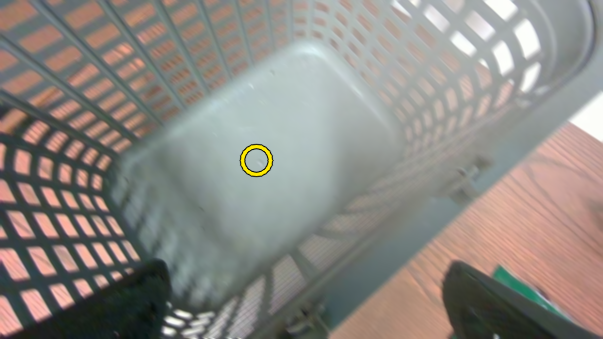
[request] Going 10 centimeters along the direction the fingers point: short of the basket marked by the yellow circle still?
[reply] Yes.
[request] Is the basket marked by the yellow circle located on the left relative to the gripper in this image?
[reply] Yes.
